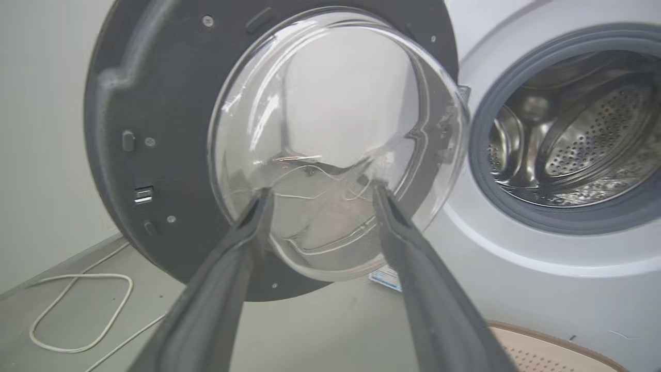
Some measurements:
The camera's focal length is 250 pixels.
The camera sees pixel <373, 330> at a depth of 61 cm.
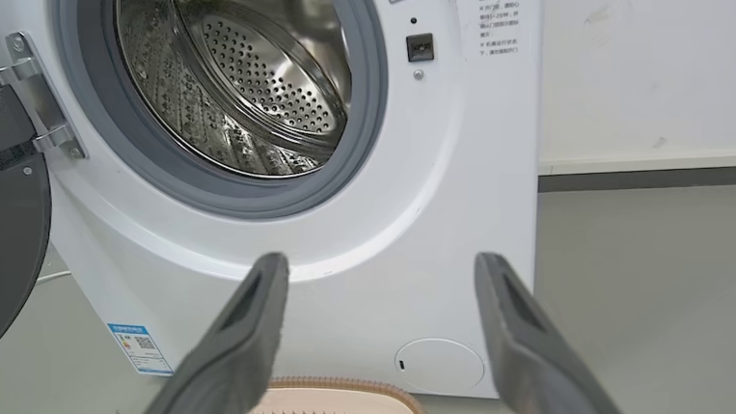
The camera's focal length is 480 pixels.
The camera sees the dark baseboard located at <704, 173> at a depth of 98 cm.
